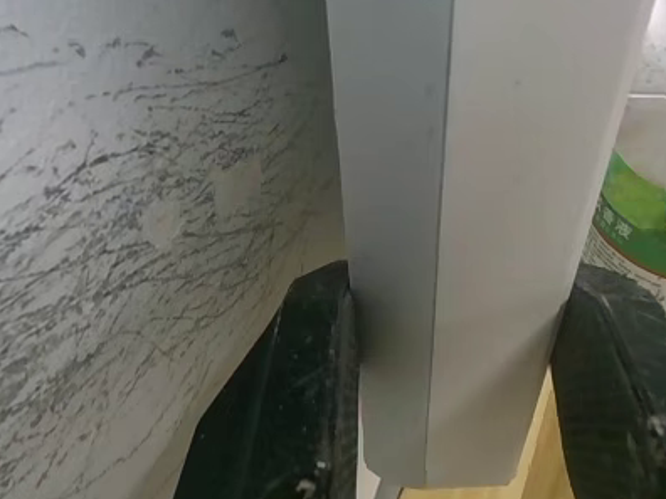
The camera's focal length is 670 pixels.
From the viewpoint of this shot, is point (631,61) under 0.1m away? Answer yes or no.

yes

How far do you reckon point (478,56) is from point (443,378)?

It comes to 0.047m.

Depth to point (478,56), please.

Somewhere near 0.061m.

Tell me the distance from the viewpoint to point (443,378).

I'd estimate 0.091m.

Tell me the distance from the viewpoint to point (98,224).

The camera is 0.074m from point (98,224).

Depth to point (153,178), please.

Roughly 0.080m.

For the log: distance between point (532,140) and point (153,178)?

About 0.044m, straight-line.

